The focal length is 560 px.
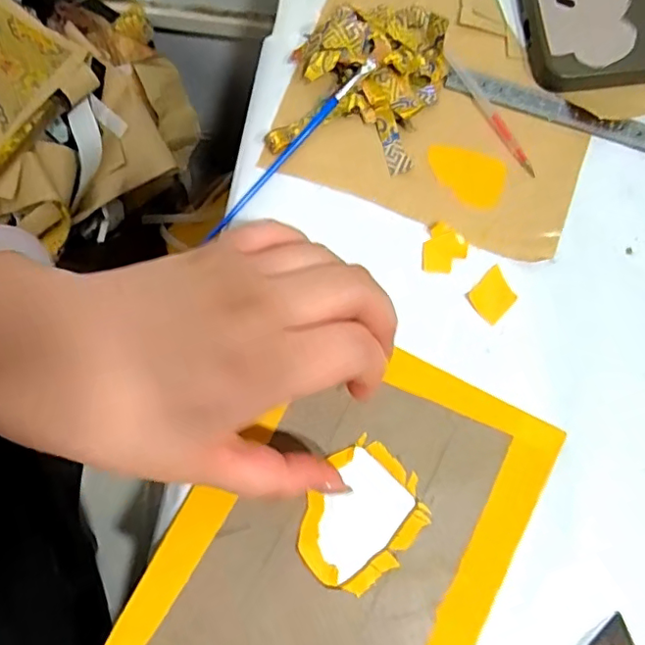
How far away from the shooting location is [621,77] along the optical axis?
315 millimetres

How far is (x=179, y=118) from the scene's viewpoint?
0.73 metres

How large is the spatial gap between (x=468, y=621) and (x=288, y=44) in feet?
1.04

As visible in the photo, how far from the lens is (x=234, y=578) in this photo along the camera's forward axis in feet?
0.86

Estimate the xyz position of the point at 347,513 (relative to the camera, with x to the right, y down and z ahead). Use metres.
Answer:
(0.012, 0.092, 0.271)

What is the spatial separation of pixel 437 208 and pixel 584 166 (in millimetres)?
86

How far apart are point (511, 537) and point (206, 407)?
16.5 cm

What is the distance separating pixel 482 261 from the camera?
0.968 feet

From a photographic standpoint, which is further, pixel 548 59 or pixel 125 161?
pixel 125 161

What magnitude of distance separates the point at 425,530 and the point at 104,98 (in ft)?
2.21

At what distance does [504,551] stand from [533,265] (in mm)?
144

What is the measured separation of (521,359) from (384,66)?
0.17 metres

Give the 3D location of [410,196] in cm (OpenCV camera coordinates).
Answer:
(4.7, -6.8, 30.3)

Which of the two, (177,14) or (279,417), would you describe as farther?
(177,14)

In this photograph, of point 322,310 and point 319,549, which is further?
point 319,549

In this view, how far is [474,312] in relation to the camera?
289 millimetres

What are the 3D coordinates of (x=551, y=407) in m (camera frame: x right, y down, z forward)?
(0.115, 0.043, 0.282)

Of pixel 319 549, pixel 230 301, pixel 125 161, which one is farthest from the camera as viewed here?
pixel 125 161

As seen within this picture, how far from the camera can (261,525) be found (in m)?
0.27

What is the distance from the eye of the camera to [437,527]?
0.880ft

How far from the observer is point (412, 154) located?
30.7cm

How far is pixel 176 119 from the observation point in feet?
2.40

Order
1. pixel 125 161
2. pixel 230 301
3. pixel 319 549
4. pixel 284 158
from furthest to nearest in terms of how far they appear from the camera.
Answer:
pixel 125 161
pixel 284 158
pixel 319 549
pixel 230 301
